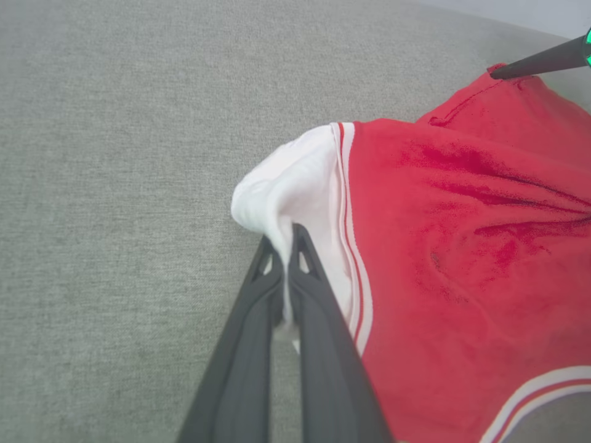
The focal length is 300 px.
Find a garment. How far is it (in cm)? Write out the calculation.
Position in the image: (502, 231)
Edge pixels: (433, 110), (529, 411)
Size in pixels = √((529 - 433)² + (411 - 110)²) = 316 px
Real size ≈ 21.9 cm
Distance from the camera = focal length · real size / size in pixels = 300 · 21.9 / 316 = 20.8 cm
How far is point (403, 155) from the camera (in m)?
0.21
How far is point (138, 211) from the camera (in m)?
0.17
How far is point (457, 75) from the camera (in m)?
0.29
